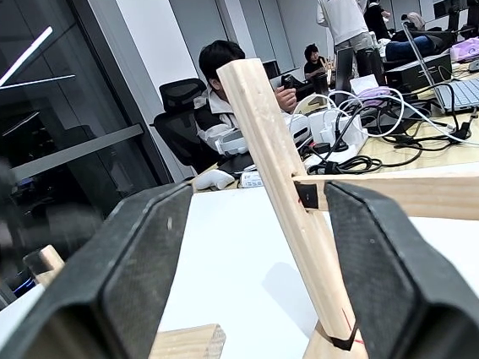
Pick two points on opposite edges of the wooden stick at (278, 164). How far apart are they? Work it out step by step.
Actual span: about 21.1 cm
Edges: (236, 61), (349, 335)
Span in the image = sqrt((349 - 236)^2 + (335 - 61)^2) = 296 px
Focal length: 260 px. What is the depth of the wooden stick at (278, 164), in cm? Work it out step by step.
Distance from the camera = focal length * actual span / span in the image = 260 * 21.1 / 296 = 18.5 cm
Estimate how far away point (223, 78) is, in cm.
18.2
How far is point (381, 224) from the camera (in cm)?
6.3
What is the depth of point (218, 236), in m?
0.435
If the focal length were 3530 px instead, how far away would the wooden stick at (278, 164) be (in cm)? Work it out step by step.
Distance from the camera = focal length * actual span / span in the image = 3530 * 21.1 / 296 = 251.6 cm
